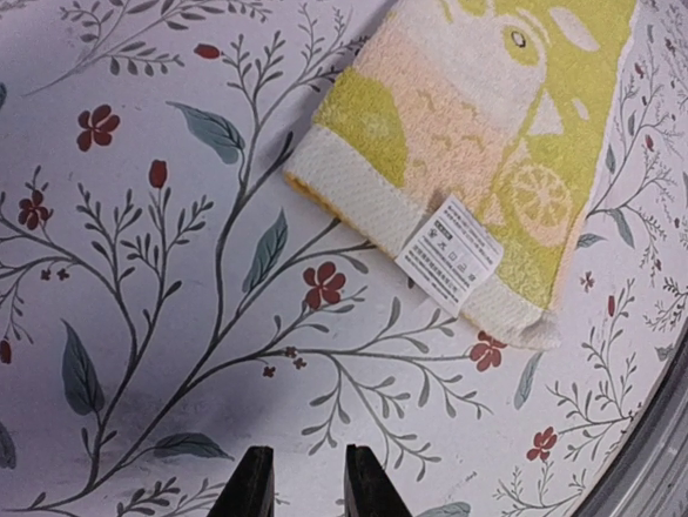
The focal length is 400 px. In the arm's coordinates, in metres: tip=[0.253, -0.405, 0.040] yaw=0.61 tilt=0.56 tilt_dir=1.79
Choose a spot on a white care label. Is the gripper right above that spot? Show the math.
White care label: at (451, 254)
Going straight down, the gripper lands at: (285, 420)
Offset right in the image ≈ 0.053 m
Offset up in the image ≈ 0.055 m
Image right, in the arm's axes = (cos(yaw), sin(yaw)) = (cos(0.61), sin(0.61)) = (0.820, 0.573)
Image up, in the arm's axes = (-sin(yaw), cos(yaw)) = (-0.573, 0.820)
Move = offset right × image right + offset up × image up = 0.053 × (0.820, 0.573) + 0.055 × (-0.573, 0.820) = (0.012, 0.075) m
Goal = tip + move = (0.253, -0.405) + (0.012, 0.075) = (0.265, -0.330) m
Length of the move = √(0.012² + 0.075²) = 0.076 m
Lined up (within 0.02 m)? 0.076 ≥ 0.02, so no
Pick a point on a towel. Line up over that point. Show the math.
Towel: at (478, 95)
Going straight down, the gripper lands at: (285, 420)
Offset right in the image ≈ 0.078 m
Offset up in the image ≈ 0.121 m
Image right, in the arm's axes = (cos(yaw), sin(yaw)) = (cos(0.61), sin(0.61)) = (0.820, 0.573)
Image up, in the arm's axes = (-sin(yaw), cos(yaw)) = (-0.573, 0.820)
Move = offset right × image right + offset up × image up = 0.078 × (0.820, 0.573) + 0.121 × (-0.573, 0.820) = (-0.005, 0.144) m
Goal = tip + move = (0.253, -0.405) + (-0.005, 0.144) = (0.248, -0.261) m
Length of the move = √((-0.005)² + 0.144²) = 0.144 m
Lined up before moving (within 0.02 m)? 0.144 ≥ 0.02, so no
